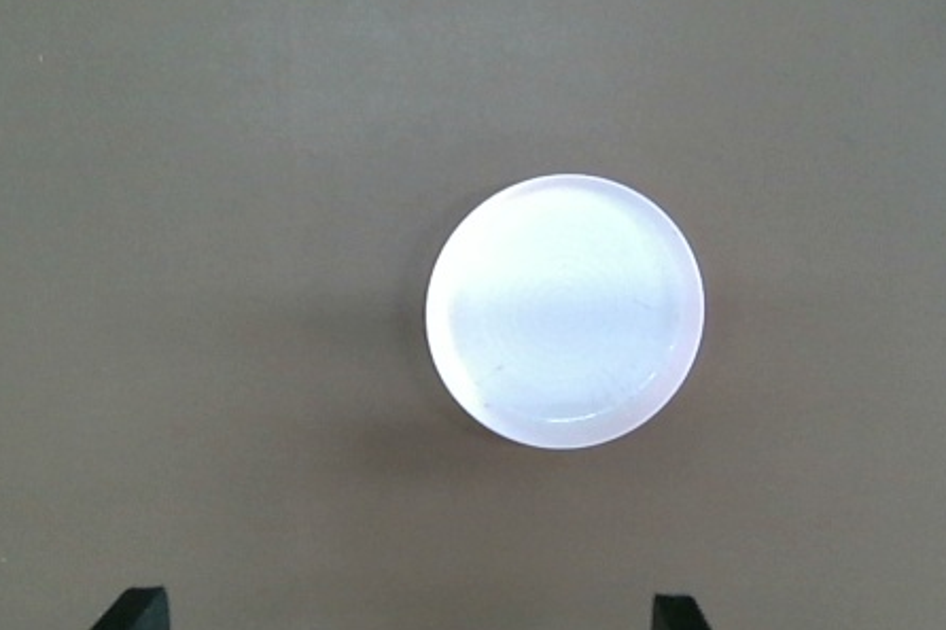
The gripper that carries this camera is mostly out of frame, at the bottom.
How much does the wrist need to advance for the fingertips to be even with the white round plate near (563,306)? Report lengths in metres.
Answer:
0.395 metres more.
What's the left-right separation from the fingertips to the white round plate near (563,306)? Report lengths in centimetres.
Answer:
I'd say 7.6 centimetres to the right.
